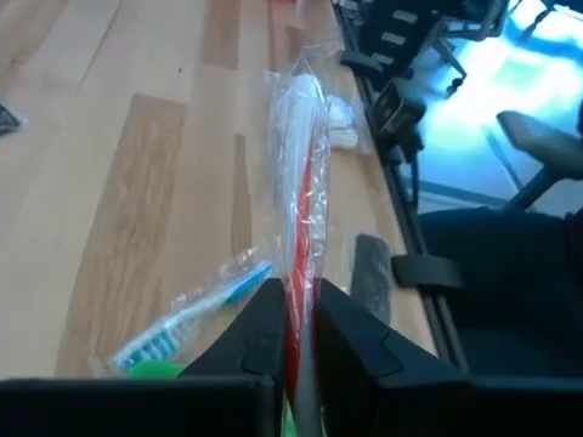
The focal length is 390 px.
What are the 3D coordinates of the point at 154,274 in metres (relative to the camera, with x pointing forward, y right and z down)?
(0.237, -0.085, 0.035)

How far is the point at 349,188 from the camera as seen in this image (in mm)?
349

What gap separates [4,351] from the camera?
18.4cm

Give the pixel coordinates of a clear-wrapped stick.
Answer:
(301, 182)

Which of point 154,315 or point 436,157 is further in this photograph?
point 436,157

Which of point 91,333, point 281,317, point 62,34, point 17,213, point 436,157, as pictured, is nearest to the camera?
point 281,317

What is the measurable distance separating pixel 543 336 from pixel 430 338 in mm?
332

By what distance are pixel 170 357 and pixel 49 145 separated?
0.595 feet

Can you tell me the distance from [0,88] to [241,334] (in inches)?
13.05

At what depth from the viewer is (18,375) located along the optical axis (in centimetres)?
18.0

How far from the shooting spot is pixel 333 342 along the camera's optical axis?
7.4cm

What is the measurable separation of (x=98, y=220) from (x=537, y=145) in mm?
633

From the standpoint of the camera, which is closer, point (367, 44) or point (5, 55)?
point (5, 55)

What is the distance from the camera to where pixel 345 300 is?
8.7 centimetres

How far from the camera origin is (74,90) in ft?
1.03

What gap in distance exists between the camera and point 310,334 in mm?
89

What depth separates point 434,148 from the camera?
2057mm

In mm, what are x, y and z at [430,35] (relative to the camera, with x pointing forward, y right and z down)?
(767, 263, -348)
